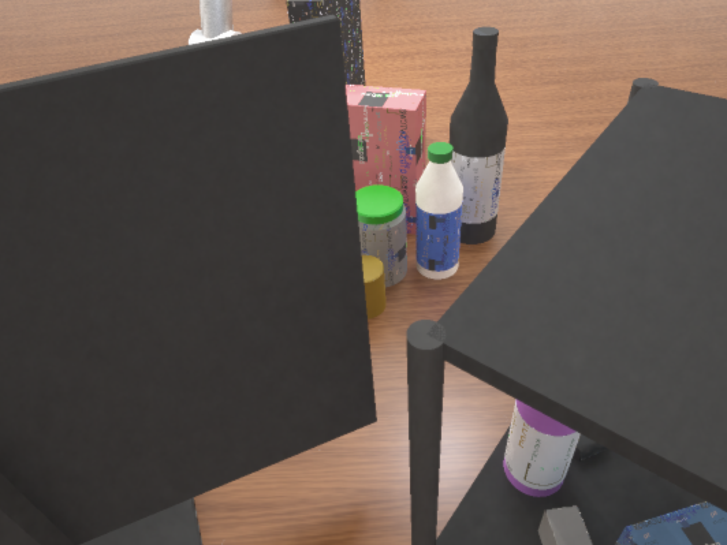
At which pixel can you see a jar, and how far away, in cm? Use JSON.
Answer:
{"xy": [383, 230], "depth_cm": 69.2}

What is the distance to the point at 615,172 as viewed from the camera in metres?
0.38

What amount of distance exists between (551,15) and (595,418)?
1.54m

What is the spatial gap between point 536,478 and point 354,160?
0.48 metres

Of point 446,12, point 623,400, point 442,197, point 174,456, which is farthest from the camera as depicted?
point 446,12

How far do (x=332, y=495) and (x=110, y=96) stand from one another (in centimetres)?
44.1

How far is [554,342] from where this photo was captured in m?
0.28

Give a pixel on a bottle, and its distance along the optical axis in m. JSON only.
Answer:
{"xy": [437, 215], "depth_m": 0.697}

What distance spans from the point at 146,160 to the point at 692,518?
18.33 inches

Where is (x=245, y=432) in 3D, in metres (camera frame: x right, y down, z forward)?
(-0.097, 0.130, 0.452)

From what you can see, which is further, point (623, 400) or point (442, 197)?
point (442, 197)

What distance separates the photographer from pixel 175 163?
285 mm

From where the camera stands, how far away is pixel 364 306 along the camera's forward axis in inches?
16.30

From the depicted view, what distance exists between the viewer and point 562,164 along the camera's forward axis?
3.161 feet

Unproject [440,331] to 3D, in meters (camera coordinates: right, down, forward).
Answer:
(0.040, 0.031, 0.288)

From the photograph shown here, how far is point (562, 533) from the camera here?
1.517 feet

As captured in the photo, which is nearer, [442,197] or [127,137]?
[127,137]

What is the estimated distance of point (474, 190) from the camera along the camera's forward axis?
0.76 metres

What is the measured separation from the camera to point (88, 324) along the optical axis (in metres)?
0.33
